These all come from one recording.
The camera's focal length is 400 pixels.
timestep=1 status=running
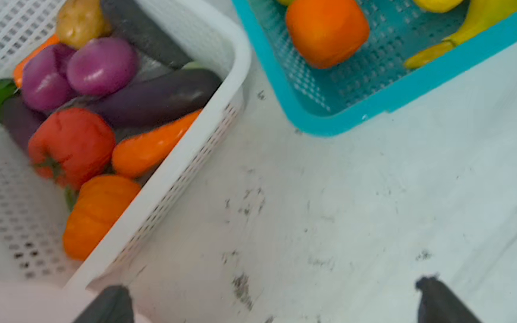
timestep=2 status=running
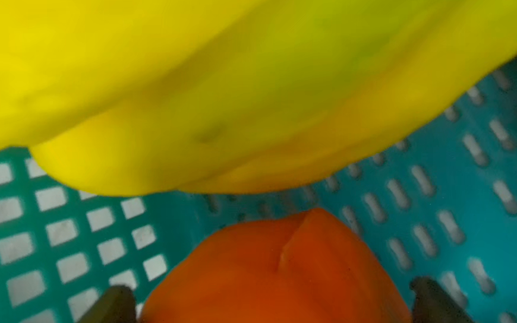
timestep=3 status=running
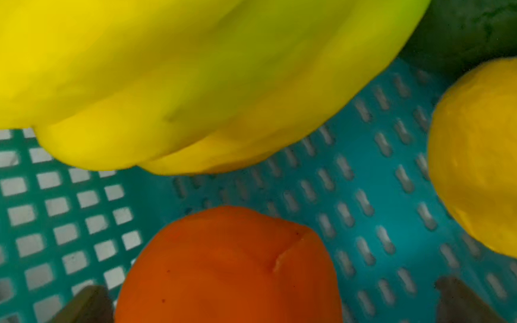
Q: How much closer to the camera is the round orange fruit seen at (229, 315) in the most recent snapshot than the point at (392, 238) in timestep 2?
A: 28 millimetres
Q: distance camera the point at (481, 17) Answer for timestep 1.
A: 312 millimetres
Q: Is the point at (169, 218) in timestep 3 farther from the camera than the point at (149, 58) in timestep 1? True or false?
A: False
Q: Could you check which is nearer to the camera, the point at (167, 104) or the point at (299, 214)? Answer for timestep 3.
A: The point at (167, 104)
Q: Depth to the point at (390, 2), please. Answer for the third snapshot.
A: 94 millimetres
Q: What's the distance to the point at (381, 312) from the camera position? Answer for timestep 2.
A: 91 millimetres
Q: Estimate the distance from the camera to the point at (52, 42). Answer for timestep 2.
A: 48 millimetres
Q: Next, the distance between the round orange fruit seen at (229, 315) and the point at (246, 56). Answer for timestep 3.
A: 60 millimetres
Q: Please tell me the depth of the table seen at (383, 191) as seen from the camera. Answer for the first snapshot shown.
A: 353 millimetres
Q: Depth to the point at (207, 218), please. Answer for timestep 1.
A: 404 millimetres
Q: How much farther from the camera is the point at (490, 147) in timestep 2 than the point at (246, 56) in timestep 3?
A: 32 millimetres
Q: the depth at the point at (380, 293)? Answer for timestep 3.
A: 166 millimetres
